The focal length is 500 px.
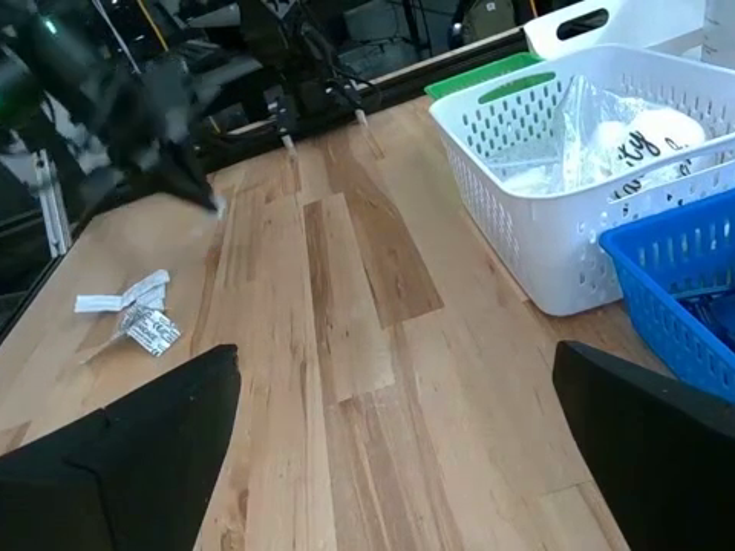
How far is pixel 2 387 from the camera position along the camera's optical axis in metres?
0.41

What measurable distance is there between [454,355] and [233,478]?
139 millimetres

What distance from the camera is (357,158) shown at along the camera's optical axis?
580 mm

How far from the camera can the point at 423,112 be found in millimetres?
639

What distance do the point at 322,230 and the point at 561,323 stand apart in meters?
0.25

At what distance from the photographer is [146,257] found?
533 millimetres

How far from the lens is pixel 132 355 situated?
0.39 meters

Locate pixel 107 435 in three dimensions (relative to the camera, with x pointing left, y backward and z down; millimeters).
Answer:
(34, -64, 21)

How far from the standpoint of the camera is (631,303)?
246mm

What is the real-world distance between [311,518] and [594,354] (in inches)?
7.11

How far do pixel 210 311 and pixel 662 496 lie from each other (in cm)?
37.1

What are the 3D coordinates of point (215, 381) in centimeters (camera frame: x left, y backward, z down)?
(2.8, -9.0, 1.9)

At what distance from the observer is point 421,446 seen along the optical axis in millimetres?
245

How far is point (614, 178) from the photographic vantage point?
223mm

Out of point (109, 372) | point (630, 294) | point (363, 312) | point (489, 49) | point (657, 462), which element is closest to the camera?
point (657, 462)

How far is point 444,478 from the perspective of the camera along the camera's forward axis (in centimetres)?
22.7

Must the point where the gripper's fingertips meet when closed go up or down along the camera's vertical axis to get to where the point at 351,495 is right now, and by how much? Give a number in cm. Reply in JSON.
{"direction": "down", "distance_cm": 8.6}

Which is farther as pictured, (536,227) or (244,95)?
(244,95)

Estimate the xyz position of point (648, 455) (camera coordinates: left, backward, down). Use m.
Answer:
(-0.045, -0.078, 0.029)

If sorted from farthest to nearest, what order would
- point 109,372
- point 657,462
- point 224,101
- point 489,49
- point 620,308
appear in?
point 224,101 > point 489,49 > point 109,372 > point 620,308 > point 657,462

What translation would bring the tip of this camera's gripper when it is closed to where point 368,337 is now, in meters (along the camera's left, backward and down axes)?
(0.008, -0.212, 0.022)

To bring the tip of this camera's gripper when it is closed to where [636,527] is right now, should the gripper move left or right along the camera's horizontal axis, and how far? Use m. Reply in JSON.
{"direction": "right", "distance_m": 0.036}

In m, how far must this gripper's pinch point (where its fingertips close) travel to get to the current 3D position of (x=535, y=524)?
0.14

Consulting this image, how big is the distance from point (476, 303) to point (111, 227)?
541 millimetres

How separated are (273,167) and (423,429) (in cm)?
47.1

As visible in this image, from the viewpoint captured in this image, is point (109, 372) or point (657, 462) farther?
point (109, 372)

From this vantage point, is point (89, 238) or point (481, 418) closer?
point (481, 418)
